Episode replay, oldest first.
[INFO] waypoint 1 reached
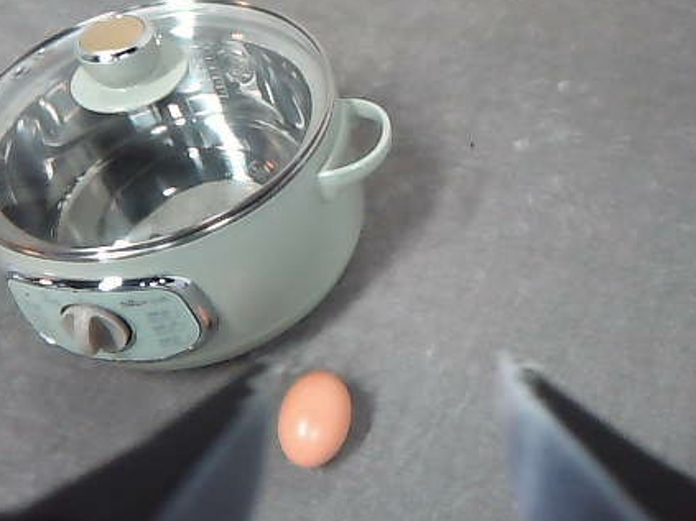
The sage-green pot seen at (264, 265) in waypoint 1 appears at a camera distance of 43 cm.
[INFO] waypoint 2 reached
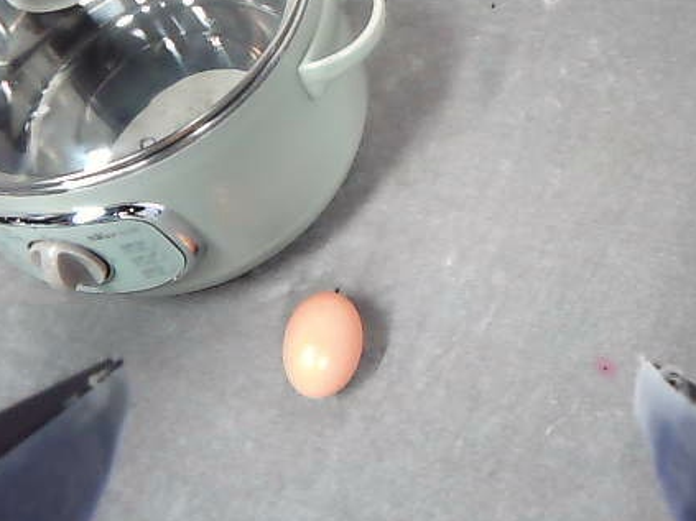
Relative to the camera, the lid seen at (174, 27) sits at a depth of 48 cm.
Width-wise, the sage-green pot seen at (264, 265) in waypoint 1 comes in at 22 cm.
